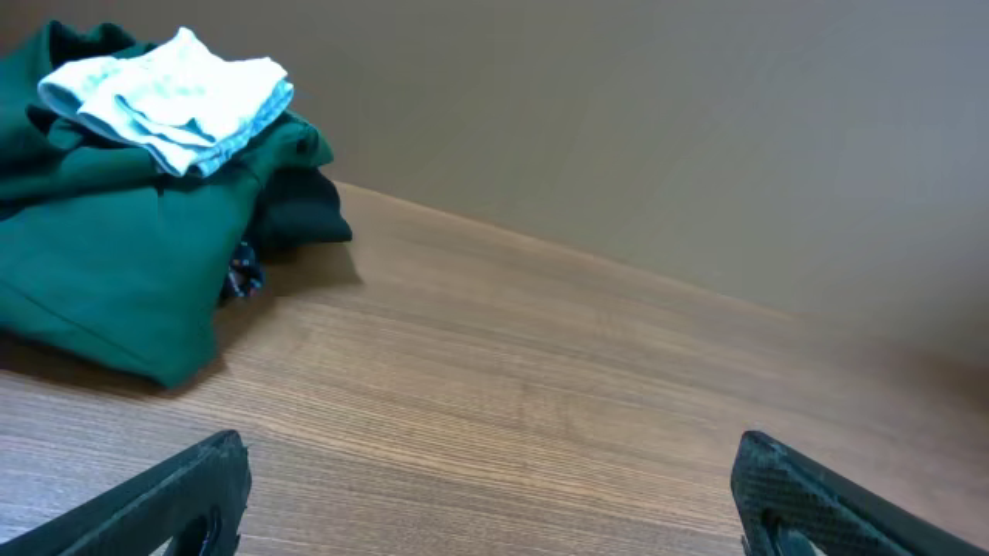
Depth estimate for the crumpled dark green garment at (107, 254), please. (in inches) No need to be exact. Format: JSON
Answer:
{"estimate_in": 11}
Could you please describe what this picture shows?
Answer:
A folded white and light blue cloth rests on a heap of dark green fabric on a wood-grain surface beside a plain wall, with two dark gripper fingers visible at the lower corners.
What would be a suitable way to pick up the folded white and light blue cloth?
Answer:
Pinch a raised fold and lift gently
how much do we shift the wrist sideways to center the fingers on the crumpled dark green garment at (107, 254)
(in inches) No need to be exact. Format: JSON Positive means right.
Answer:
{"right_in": -9}
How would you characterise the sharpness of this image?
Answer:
Somewhat soft and slightly blurred
